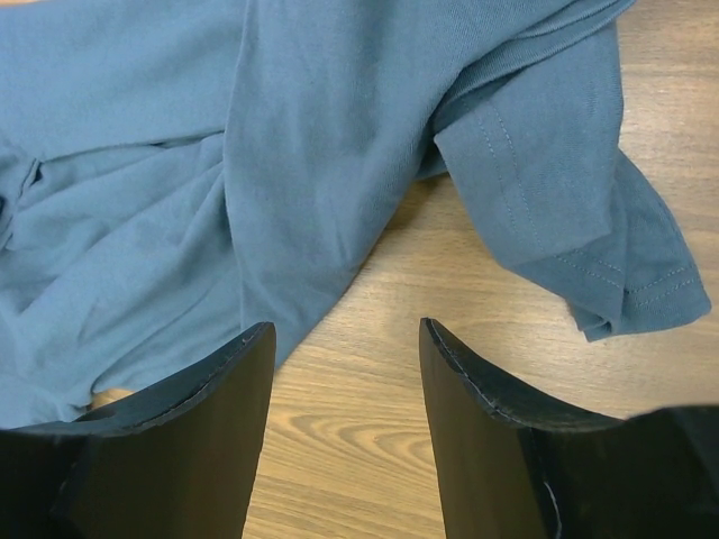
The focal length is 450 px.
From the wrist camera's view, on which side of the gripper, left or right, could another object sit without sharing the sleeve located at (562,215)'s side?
left
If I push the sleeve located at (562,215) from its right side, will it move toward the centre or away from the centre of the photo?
toward the centre
